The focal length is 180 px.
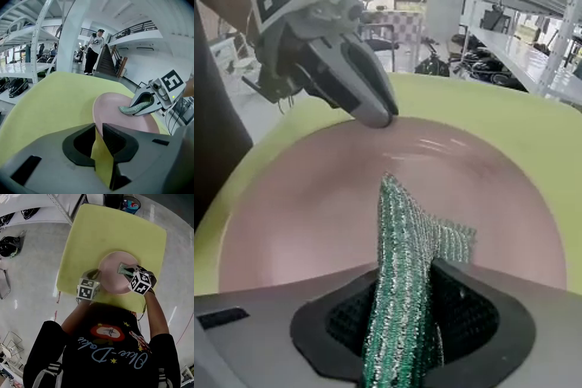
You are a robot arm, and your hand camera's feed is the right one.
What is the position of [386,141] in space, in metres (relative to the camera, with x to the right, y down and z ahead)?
(-0.003, -0.055, 0.183)

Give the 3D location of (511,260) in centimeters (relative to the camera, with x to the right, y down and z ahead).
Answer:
(9.5, 5.5, 11.8)

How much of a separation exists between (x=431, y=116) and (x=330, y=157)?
174 millimetres

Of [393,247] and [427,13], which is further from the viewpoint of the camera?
[427,13]

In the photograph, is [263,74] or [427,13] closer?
[263,74]

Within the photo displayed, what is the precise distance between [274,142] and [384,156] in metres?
0.16

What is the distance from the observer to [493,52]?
0.86 metres

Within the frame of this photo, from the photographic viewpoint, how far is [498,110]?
0.869 ft

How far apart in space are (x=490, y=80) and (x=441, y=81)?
5.603ft

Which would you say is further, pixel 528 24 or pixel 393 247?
pixel 528 24

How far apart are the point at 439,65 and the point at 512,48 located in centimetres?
60.7

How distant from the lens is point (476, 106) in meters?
0.27

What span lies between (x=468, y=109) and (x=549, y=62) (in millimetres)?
535

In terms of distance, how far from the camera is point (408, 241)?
92mm

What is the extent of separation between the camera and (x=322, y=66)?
127mm

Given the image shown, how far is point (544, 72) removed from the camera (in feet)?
1.35

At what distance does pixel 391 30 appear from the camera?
1291 mm

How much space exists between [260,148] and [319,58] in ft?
0.51

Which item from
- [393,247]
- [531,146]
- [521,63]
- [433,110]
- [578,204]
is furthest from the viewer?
[521,63]

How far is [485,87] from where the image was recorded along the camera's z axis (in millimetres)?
316

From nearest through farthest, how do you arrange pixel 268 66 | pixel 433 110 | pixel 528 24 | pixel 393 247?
pixel 393 247, pixel 268 66, pixel 433 110, pixel 528 24

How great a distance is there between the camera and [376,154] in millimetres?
186

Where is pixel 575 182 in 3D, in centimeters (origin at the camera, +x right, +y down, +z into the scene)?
(25.2, -0.9, 16.6)
